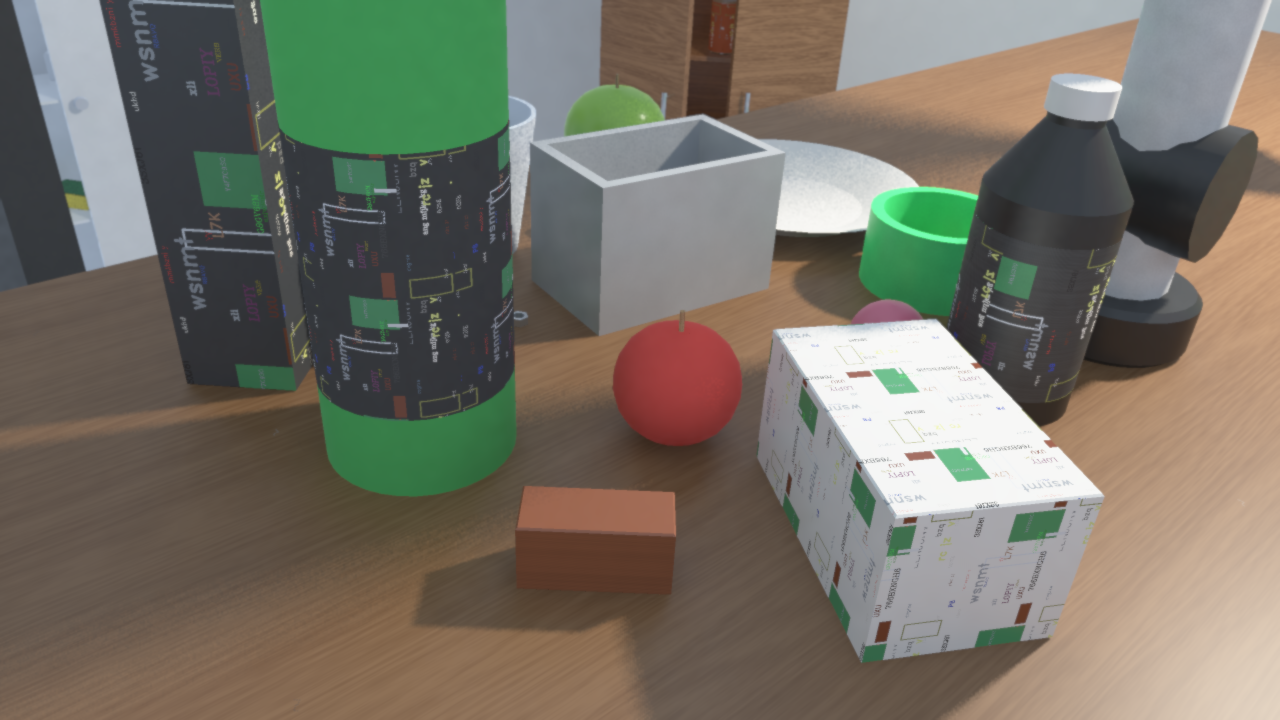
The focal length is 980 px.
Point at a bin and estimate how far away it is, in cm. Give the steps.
Pixel: (652, 219)
Edge pixels: (531, 244), (778, 204)
Size in pixels = sqrt((778 - 531)^2 + (244 - 204)^2) = 250 px
Real size: about 15.0 cm
Depth = focal length * real size / size in pixels = 980 * 15.0 / 250 = 58.8 cm
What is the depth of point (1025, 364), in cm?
47.6
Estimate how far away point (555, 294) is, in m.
0.588
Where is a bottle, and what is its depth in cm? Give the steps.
Pixel: (1044, 248)
Edge pixels: (972, 220), (1112, 265)
Size in pixels = sqrt((1112 - 972)^2 + (265 - 220)^2) = 147 px
Real size: about 6.6 cm
Depth = focal length * real size / size in pixels = 980 * 6.6 / 147 = 44.0 cm
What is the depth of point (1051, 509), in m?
0.334
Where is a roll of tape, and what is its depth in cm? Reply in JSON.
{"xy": [914, 253], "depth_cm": 58.3}
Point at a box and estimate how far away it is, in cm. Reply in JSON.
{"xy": [920, 489], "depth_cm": 33.3}
